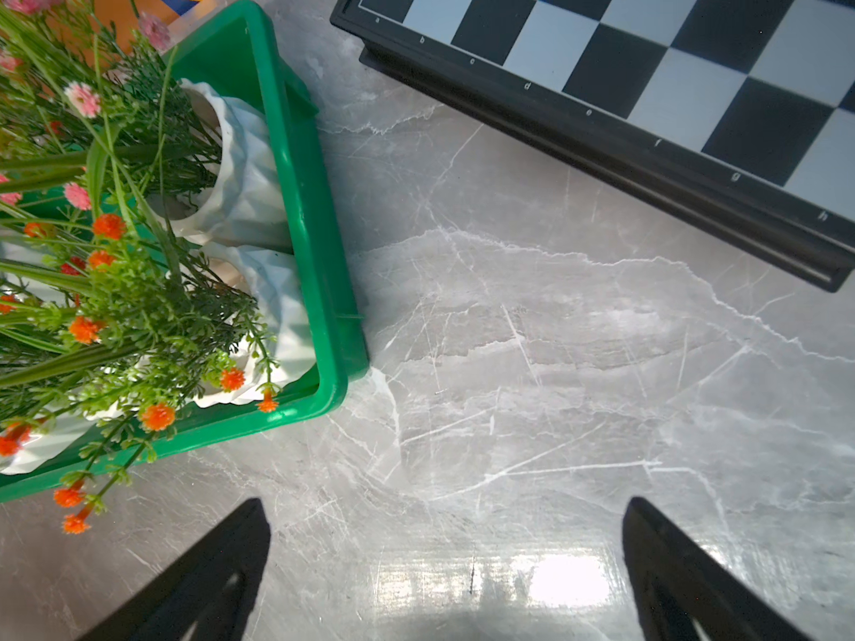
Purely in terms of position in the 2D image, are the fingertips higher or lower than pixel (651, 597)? Higher
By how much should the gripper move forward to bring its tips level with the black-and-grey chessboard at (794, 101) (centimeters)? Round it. 11 cm
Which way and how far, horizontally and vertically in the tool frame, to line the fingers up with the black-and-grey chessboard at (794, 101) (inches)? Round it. Right: 6 in and up: 4 in
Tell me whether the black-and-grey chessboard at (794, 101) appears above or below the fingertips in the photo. Above
